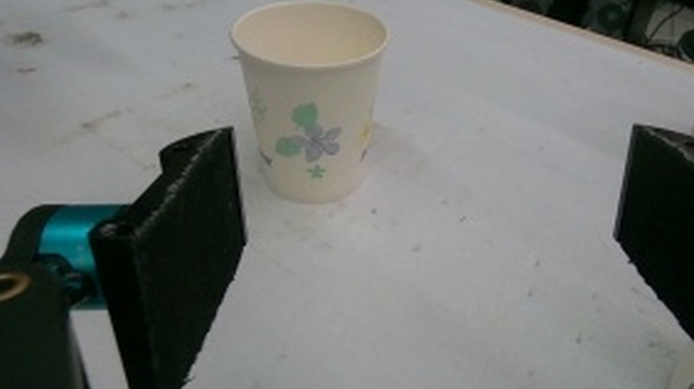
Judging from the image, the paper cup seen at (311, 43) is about 4in long.
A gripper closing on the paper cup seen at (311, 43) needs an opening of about 2in.
